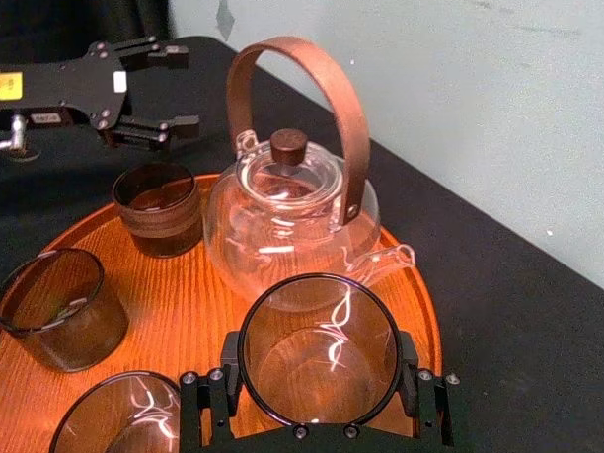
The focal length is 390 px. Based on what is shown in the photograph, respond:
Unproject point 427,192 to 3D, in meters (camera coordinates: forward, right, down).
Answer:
(0.422, 0.137, -0.036)

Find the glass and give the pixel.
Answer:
[320, 349]

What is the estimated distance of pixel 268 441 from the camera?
12.1 centimetres

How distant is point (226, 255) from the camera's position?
29.1cm

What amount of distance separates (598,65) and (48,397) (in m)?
0.446

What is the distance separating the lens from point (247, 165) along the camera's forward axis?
29.2cm

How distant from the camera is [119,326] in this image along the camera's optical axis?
0.929 ft

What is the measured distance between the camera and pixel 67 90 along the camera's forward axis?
0.967 feet

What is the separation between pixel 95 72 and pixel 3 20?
0.624m

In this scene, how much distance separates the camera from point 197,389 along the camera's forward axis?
0.150m

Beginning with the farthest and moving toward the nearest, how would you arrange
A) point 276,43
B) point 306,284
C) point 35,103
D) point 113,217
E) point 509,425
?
point 113,217 > point 35,103 > point 509,425 > point 276,43 > point 306,284

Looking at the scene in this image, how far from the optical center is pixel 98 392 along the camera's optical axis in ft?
0.673

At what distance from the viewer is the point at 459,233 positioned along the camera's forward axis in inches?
14.89

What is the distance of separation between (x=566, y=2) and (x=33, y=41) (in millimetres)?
899

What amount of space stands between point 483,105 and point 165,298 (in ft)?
1.093

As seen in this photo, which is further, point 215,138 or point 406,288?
point 215,138

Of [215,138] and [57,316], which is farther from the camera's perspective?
[215,138]

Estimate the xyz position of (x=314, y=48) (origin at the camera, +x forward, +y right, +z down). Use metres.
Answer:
(0.218, 0.007, -0.100)
